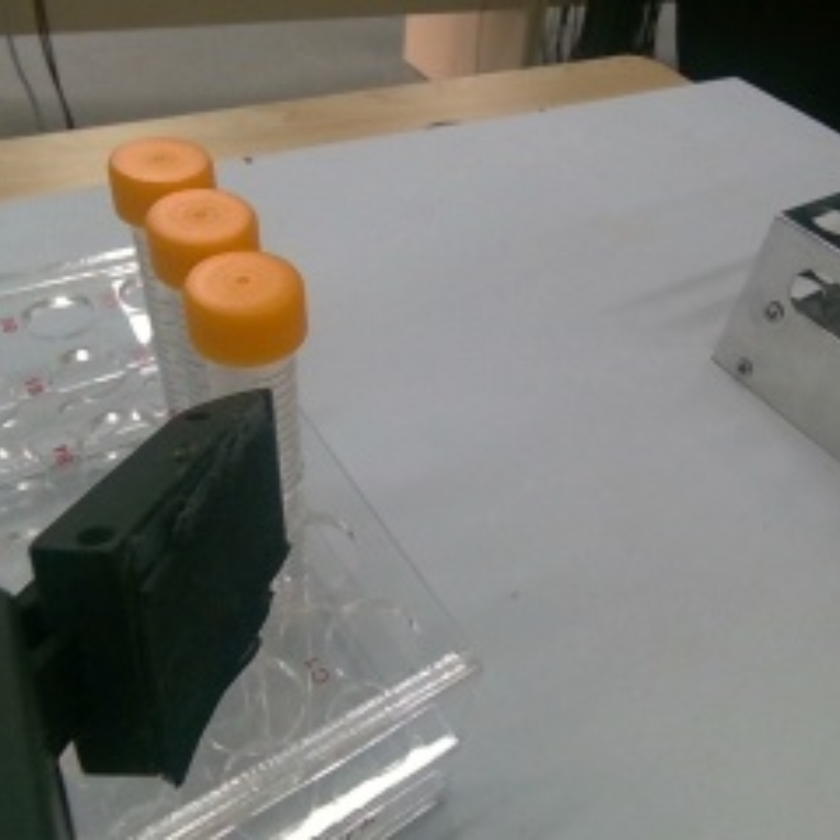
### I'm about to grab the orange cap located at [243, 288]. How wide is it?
0.8 inches, roughly.

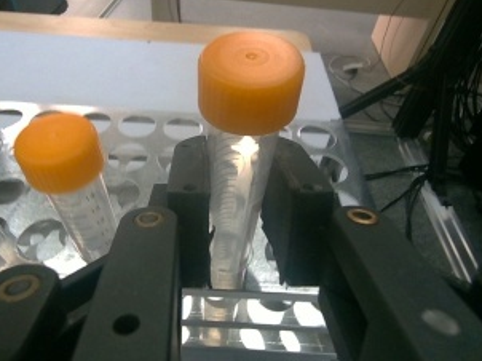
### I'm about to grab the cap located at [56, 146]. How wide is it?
0.8 inches, roughly.

